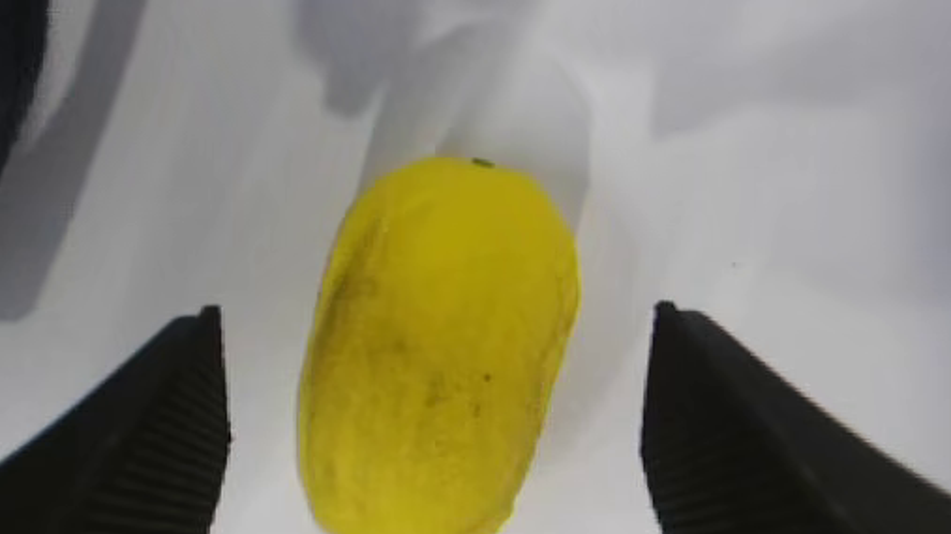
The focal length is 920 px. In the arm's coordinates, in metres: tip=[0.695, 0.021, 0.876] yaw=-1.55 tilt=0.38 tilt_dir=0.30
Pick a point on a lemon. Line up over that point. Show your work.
Lemon: at (439, 360)
Where the gripper would land: (441, 343)
Gap right in the image ~ 0.000 m
Gap up in the image ~ -0.003 m
Image right, in the arm's axes = (cos(yaw), sin(yaw)) = (cos(-1.55), sin(-1.55)) = (0.021, -1.000)
Image up, in the arm's axes = (-sin(yaw), cos(yaw)) = (1.000, 0.021)
Move = gap right * image right + gap up * image up = 0.000 * (0.021, -1.000) + (-0.003) * (1.000, 0.021) = (-0.003, 0.000) m
Goal = tip + move = (0.695, 0.021) + (-0.003, 0.000) = (0.692, 0.021) m
Distance to move = sqrt((-0.003)**2 + 0.000**2) = 0.003 m
Lined up before the move (within 0.02 m)? 0.003 < 0.02, so yes
